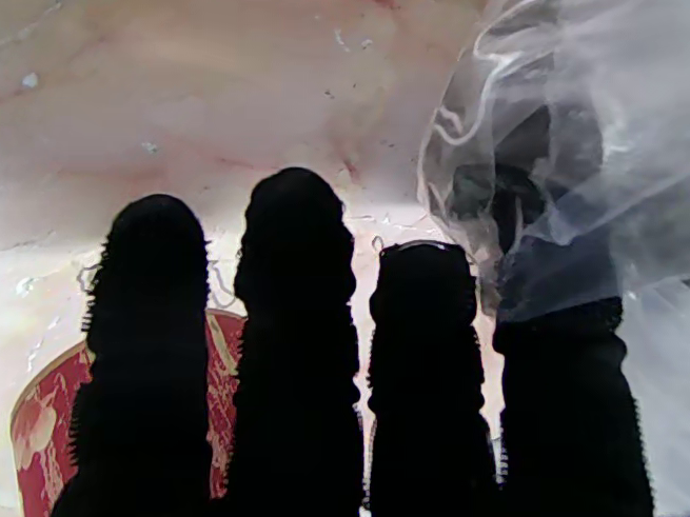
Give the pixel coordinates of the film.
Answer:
(677, 184)

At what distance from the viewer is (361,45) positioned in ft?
0.62

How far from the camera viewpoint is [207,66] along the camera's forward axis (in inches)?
6.61

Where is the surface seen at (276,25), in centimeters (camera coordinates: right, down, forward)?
(-2.0, -7.0, 16.9)

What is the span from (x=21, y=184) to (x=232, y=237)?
7.4cm

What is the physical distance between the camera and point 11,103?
150mm

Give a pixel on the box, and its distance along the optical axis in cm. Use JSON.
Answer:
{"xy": [39, 428], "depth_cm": 21.2}

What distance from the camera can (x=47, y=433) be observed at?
0.683 feet

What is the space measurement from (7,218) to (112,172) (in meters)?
0.03

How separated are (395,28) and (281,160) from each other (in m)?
0.06

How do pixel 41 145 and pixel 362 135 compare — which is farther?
pixel 362 135

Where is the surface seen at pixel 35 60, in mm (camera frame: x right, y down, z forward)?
(-77, -50, 145)

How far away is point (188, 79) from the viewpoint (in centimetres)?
16.8

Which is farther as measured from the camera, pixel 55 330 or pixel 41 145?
pixel 55 330

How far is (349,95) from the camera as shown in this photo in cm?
20.1

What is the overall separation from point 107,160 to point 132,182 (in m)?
0.01

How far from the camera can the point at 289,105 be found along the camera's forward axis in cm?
19.1

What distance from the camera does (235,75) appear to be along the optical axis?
174mm
